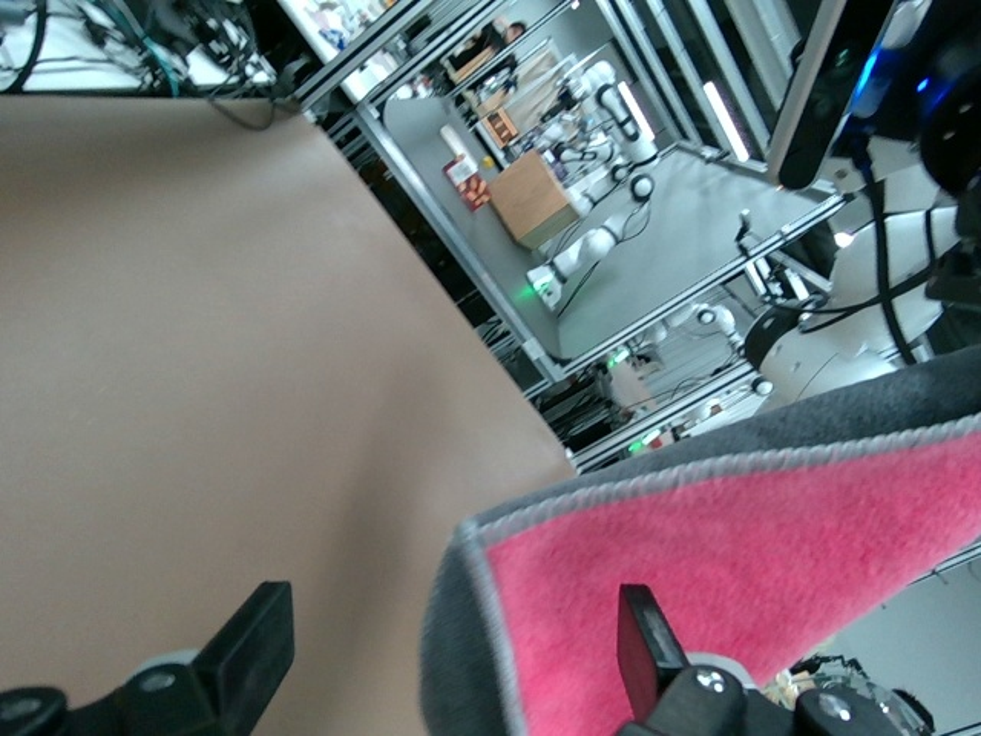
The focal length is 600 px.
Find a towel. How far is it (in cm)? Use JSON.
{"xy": [771, 528], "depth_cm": 20.0}
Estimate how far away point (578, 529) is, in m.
0.203
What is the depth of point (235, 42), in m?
1.154
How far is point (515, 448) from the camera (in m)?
1.382
